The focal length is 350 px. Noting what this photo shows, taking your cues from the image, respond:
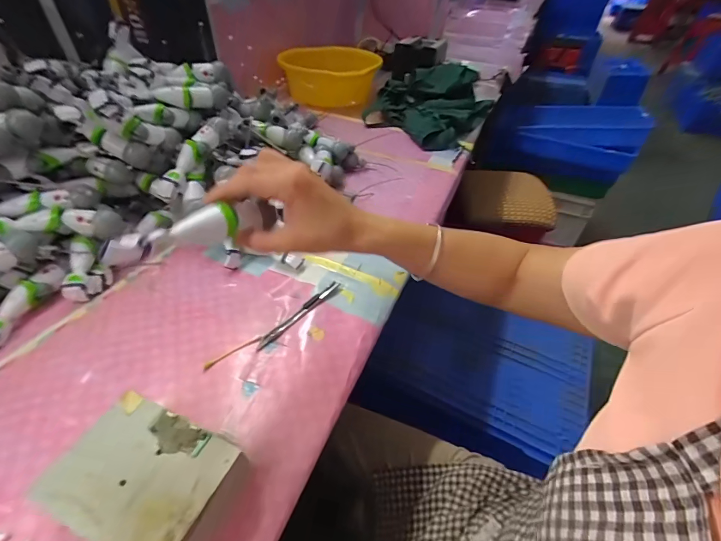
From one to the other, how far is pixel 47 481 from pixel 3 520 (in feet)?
0.26

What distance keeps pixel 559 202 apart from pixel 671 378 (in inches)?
60.77

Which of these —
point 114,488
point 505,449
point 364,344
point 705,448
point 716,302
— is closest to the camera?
point 705,448

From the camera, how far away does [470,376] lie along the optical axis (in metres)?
0.86

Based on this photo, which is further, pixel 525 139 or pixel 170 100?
pixel 525 139

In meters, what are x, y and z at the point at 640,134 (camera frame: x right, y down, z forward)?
(1.067, -0.517, 1.347)

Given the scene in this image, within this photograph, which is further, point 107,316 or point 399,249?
point 107,316

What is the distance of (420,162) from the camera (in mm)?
768

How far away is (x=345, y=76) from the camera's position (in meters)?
0.95

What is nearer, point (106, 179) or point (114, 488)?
point (114, 488)

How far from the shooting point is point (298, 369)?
1.297ft

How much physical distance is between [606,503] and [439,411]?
2.044ft

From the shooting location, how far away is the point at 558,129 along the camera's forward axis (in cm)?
145.6

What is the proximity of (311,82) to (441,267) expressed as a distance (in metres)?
0.83

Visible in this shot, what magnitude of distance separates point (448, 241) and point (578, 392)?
70.6 centimetres

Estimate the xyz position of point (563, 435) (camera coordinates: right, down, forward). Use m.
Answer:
(0.431, 0.351, 0.751)

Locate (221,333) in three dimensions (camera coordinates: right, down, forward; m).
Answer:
(-0.170, 0.076, 0.431)

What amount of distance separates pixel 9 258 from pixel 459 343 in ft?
2.82

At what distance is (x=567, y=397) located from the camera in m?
0.83

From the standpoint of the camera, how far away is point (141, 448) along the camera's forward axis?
0.921 feet

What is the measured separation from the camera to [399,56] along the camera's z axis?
3.533 feet

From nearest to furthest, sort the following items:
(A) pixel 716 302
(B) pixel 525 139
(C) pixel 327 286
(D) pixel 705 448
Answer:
(D) pixel 705 448
(A) pixel 716 302
(C) pixel 327 286
(B) pixel 525 139

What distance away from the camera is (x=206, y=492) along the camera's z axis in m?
0.26
